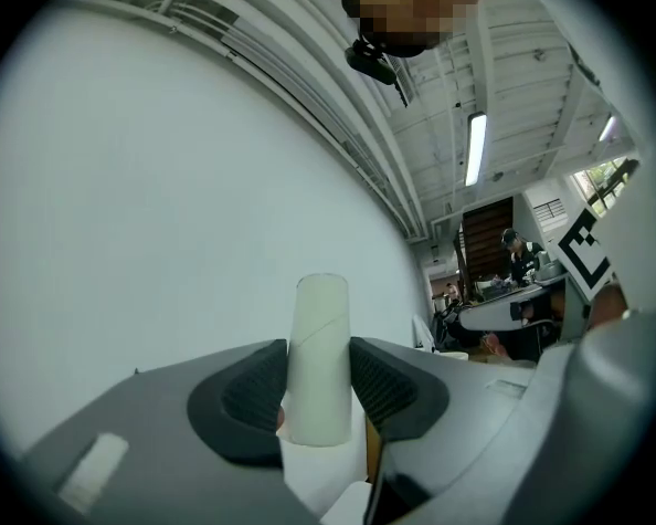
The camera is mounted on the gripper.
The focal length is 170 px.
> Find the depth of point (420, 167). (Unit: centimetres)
Approximately 190.2 centimetres
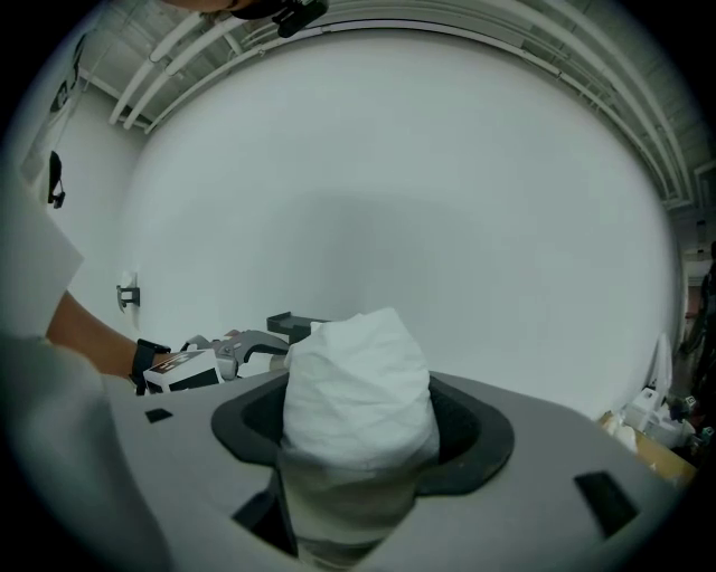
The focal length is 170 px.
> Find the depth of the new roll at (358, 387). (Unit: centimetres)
Approximately 7.5 centimetres
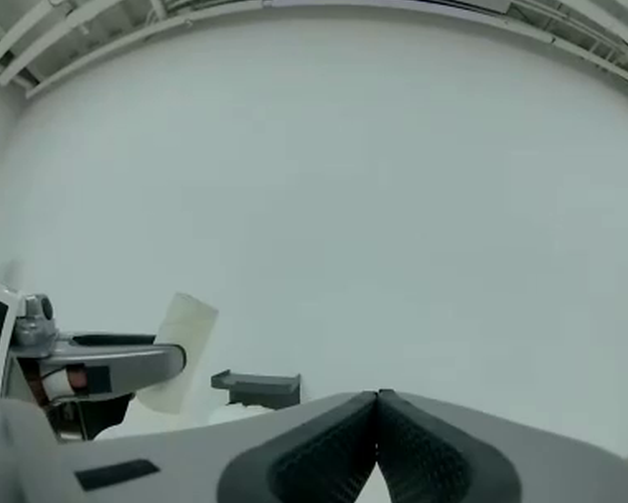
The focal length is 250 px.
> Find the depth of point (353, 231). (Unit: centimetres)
Approximately 59.2 centimetres
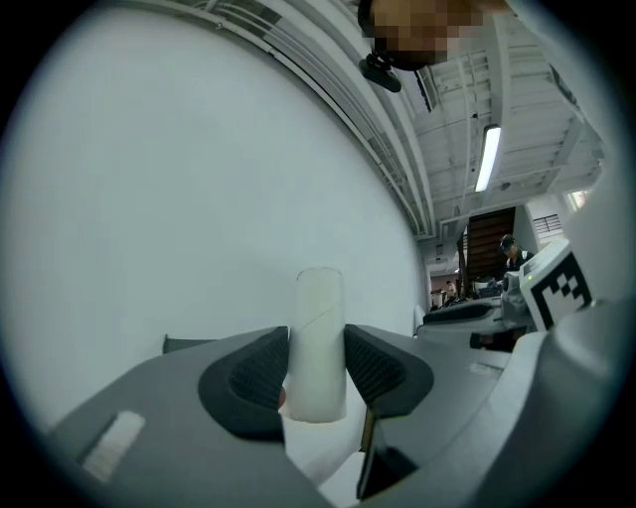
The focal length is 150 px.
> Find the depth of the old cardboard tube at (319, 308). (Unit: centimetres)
Approximately 9.8 centimetres
